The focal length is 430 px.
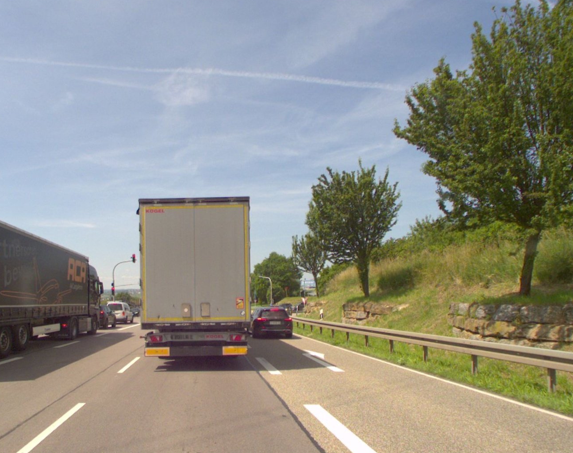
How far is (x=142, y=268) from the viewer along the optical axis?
9.40 m

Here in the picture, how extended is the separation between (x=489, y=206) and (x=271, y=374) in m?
7.13

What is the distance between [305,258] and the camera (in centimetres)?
3588

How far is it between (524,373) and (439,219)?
4.90m

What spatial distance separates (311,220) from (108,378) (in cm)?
1708

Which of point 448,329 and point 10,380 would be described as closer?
point 10,380

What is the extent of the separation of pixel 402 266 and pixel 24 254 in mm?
19869

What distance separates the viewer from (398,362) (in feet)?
38.0

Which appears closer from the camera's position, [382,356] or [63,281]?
[382,356]

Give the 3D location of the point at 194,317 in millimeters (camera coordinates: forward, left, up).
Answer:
(9395, 2098, -2006)

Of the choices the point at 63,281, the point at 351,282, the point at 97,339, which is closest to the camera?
the point at 63,281

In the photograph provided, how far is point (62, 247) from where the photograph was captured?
16.2m

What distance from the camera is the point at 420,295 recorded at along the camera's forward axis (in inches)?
831

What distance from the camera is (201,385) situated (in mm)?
7589

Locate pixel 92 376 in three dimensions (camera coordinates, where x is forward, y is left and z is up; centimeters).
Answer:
(830, 416, -314)

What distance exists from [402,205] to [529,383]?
1564 centimetres

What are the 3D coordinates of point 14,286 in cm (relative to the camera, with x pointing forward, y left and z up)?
(1153, 823, -166)

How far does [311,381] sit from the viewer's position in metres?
8.37

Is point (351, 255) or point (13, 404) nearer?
point (13, 404)

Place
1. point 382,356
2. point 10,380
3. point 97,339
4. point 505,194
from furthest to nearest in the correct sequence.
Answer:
point 97,339 > point 382,356 > point 505,194 > point 10,380

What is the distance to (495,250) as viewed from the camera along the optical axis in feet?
64.0

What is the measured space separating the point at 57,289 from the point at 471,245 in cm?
1726

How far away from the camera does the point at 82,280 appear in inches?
741
